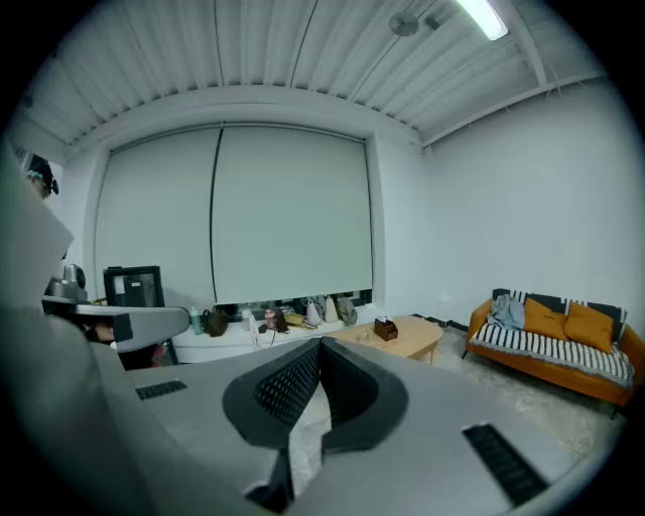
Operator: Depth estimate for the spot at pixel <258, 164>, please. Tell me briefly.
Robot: Close to 1.35 meters.
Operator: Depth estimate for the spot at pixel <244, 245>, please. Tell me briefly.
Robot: Close to 1.34 meters.
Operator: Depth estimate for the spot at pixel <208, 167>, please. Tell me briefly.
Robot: Close to 1.19 meters.
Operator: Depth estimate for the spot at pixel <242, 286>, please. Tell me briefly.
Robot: Close to 1.35 meters.
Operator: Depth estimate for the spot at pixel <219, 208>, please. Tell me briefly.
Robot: Close to 1.25 meters.
